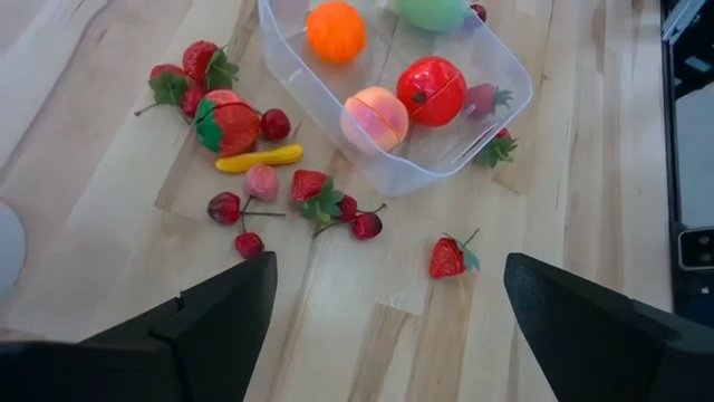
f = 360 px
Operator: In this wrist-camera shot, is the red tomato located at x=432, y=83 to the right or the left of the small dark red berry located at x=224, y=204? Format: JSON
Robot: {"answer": "right"}
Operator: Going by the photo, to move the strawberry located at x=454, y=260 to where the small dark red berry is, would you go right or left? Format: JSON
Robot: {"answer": "left"}
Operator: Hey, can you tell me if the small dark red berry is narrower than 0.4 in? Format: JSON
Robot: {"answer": false}
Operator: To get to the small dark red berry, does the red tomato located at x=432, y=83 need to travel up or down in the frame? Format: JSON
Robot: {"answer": "down"}
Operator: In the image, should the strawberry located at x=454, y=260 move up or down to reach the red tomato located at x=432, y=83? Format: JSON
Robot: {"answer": "up"}
